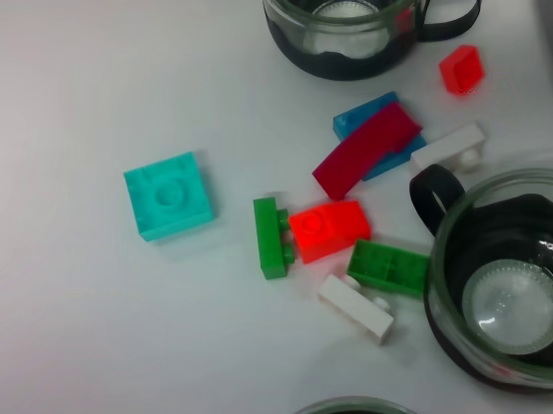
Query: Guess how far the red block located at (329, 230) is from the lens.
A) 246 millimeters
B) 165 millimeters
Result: A
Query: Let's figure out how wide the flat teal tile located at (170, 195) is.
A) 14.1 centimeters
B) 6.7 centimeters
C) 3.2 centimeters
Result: C
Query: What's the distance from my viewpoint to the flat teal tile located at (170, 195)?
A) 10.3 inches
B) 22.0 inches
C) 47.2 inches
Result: A
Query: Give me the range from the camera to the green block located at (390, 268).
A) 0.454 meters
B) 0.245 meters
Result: B
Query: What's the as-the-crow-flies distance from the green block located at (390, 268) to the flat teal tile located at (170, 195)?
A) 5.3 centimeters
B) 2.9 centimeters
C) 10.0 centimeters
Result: C
